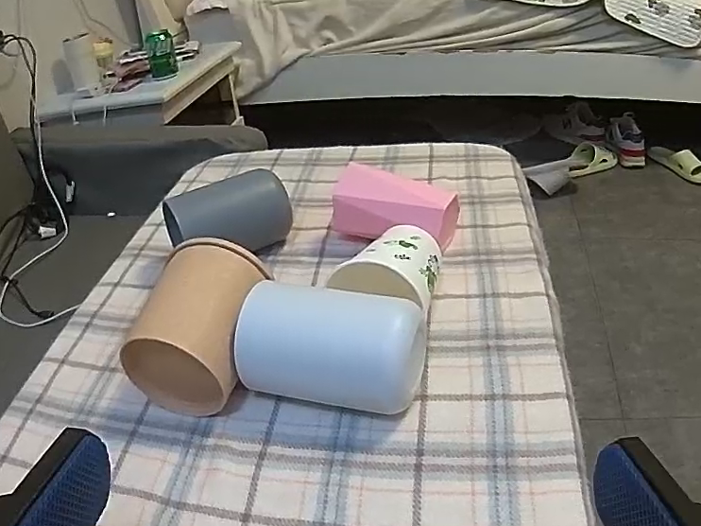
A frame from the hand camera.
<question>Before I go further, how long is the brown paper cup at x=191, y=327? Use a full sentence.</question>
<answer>Tip to tip, the brown paper cup at x=191, y=327 measures about 115 mm.</answer>
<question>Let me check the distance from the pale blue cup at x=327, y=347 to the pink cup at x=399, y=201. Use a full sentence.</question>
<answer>Taking depth into account, the pale blue cup at x=327, y=347 and the pink cup at x=399, y=201 are 188 mm apart.</answer>
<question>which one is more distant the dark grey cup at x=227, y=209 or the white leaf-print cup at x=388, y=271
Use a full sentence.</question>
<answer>Checking the dark grey cup at x=227, y=209 against the white leaf-print cup at x=388, y=271, the farther from the camera turns out to be the dark grey cup.</answer>
